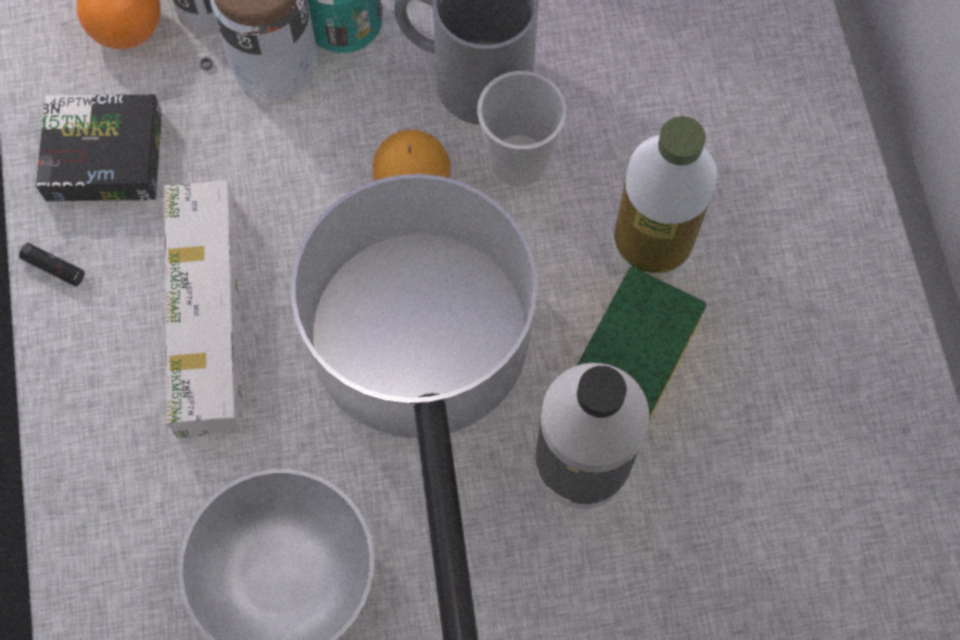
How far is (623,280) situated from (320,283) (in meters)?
0.225

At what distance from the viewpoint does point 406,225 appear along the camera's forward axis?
1.072m

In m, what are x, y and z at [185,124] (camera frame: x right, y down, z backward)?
(-0.235, -0.156, -1.126)

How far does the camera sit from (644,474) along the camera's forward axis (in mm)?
1024

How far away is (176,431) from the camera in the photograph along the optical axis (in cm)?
101.7

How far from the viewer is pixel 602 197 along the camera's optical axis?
1.104 metres

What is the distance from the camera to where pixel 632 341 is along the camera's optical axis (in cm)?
101.9

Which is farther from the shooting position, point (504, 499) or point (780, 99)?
point (780, 99)

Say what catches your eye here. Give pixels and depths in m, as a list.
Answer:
- battery (52,264): 1.067 m
- bowl (276,560): 0.997 m

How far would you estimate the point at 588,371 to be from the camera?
2.855 feet

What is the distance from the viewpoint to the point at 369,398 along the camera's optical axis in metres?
0.955

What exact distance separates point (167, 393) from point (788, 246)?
0.480 m

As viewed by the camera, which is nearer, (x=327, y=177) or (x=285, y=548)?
(x=285, y=548)

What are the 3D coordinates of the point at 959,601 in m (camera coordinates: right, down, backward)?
(0.337, 0.198, -0.992)

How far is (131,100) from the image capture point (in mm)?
1101

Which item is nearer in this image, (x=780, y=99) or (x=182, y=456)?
(x=182, y=456)

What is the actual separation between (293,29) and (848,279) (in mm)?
461

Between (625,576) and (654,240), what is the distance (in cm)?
23.9
